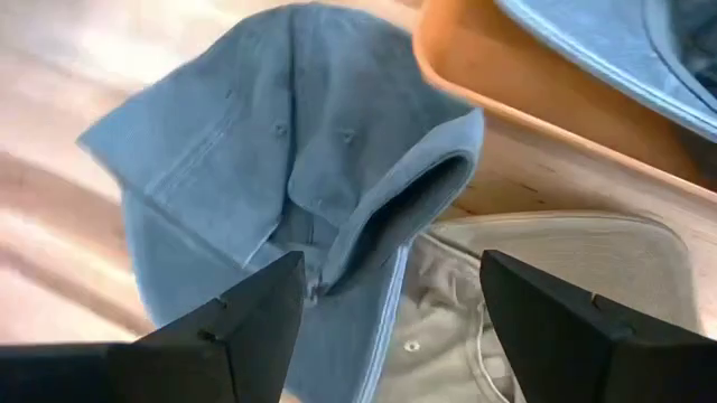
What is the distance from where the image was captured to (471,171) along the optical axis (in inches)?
4.78

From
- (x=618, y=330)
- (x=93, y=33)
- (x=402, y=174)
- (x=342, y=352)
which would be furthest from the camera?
(x=93, y=33)

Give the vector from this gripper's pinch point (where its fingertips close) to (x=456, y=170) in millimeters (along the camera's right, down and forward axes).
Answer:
(20, -29, 14)

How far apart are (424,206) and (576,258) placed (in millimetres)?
112

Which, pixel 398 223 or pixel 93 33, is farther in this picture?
pixel 93 33

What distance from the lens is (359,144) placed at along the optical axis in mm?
185

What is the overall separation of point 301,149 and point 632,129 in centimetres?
17.0

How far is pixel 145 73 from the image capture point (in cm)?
23.3

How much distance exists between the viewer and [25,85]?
0.252m

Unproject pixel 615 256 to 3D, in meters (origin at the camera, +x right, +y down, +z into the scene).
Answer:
(0.132, 0.029, 0.191)

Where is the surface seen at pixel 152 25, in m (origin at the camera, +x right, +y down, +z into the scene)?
(-0.134, -0.112, 0.228)

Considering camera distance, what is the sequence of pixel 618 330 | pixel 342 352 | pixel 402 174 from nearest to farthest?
pixel 618 330 → pixel 402 174 → pixel 342 352

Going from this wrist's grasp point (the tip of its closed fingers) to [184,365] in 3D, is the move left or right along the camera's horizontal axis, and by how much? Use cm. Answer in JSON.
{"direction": "left", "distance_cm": 3.3}

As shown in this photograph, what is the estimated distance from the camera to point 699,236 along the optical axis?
18.5 centimetres

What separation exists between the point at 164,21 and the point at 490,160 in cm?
21.6

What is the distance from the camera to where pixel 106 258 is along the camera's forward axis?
25.7 cm

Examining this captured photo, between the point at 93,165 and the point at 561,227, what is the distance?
30.0 cm

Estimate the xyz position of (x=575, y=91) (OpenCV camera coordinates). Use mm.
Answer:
(107, -57, 185)

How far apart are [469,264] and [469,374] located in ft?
0.223

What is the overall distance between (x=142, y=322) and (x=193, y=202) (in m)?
0.116

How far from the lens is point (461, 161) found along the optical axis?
121 mm

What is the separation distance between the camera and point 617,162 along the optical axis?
0.610 feet

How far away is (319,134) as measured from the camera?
0.621 feet

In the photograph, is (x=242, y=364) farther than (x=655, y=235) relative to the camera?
No

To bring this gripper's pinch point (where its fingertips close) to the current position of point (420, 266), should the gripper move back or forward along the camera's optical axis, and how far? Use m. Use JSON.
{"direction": "forward", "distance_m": 0.088}

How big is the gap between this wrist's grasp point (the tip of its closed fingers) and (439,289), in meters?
0.099

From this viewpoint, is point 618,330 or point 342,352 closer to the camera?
point 618,330
